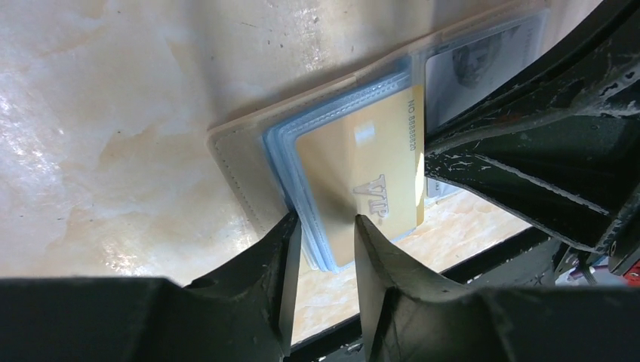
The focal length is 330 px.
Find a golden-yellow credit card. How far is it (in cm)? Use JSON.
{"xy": [361, 152], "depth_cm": 13.5}
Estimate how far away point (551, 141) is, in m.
0.108
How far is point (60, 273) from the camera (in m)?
0.121
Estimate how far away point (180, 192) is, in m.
0.123
